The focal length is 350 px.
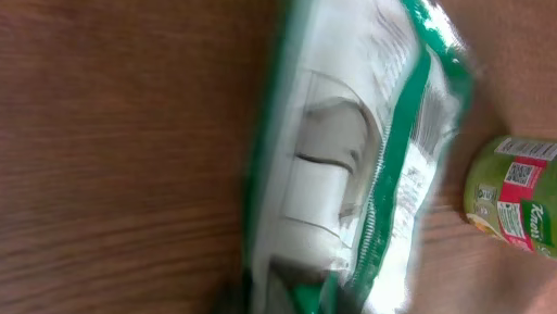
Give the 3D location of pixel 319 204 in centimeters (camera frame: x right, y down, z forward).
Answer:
(1.7, 2.0, 14.8)

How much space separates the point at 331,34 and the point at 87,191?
11.1cm

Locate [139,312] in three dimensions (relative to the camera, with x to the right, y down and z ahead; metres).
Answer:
(-0.057, 0.064, 0.143)

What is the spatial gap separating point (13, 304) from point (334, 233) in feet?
0.404

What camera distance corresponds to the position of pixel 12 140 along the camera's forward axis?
4.59 inches

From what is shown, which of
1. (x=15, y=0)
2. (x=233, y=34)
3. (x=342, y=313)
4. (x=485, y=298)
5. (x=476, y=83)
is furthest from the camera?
(x=485, y=298)

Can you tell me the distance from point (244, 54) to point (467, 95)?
14.1cm

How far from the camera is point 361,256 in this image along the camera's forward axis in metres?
0.166

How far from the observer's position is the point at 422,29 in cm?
17.2

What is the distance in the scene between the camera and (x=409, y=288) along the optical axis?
216 millimetres

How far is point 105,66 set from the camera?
0.411 ft

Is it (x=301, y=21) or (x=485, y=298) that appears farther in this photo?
(x=485, y=298)

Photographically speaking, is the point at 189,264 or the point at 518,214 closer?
the point at 189,264

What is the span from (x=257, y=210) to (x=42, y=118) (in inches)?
3.24

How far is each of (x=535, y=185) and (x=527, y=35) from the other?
0.109 metres

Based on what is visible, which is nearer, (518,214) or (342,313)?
(342,313)

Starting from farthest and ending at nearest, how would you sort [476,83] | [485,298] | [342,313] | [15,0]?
[485,298], [476,83], [15,0], [342,313]

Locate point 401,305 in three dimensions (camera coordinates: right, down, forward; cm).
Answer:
(7.0, 8.5, 19.6)

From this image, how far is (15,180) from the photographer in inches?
4.66

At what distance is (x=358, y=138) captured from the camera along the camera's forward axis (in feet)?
0.501

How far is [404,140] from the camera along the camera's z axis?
0.556ft

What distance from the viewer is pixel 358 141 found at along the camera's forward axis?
153 millimetres

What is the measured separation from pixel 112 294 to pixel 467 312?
238 mm
